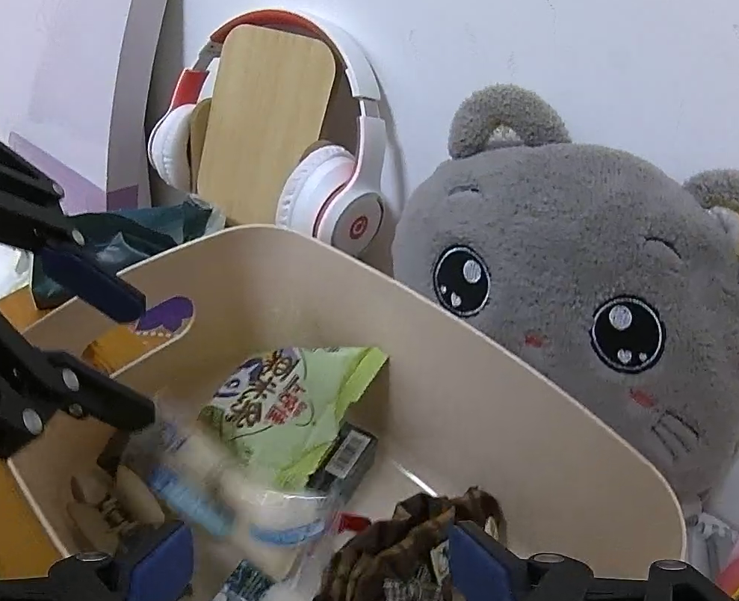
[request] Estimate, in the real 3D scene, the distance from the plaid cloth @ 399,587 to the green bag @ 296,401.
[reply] 4.5 in
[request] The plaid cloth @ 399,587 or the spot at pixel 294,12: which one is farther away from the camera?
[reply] the spot at pixel 294,12
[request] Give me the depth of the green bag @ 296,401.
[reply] 11.2 in
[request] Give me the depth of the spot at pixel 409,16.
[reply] 14.0 in
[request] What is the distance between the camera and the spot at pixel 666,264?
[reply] 10.6 in
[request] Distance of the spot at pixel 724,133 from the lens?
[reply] 10.0 in
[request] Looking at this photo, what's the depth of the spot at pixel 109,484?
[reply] 10.1 in
